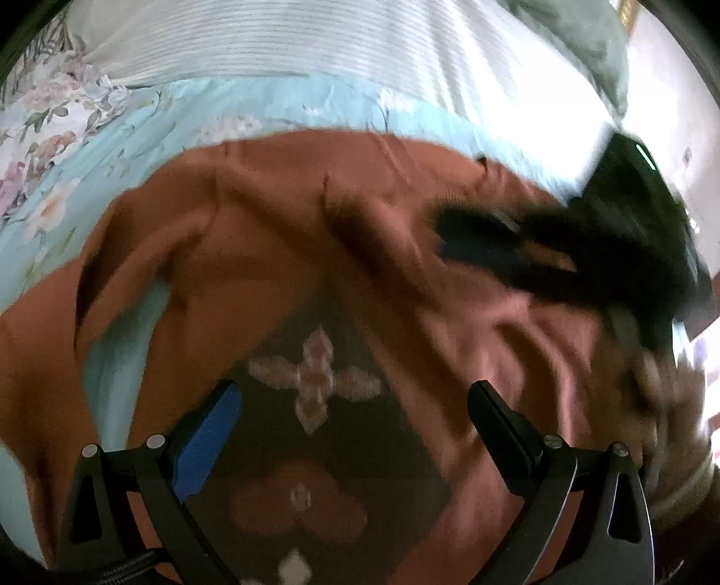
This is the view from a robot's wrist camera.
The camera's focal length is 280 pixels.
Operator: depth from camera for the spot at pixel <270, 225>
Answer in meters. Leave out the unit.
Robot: 0.167
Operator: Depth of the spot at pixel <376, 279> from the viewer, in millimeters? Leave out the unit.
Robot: 184
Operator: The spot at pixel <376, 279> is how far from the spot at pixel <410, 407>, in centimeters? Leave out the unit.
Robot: 8.5
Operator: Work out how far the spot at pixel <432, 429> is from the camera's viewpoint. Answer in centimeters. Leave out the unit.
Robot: 15.1
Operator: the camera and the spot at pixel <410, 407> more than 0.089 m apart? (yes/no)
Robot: Yes
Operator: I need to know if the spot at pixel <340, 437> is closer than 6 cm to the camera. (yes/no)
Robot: No
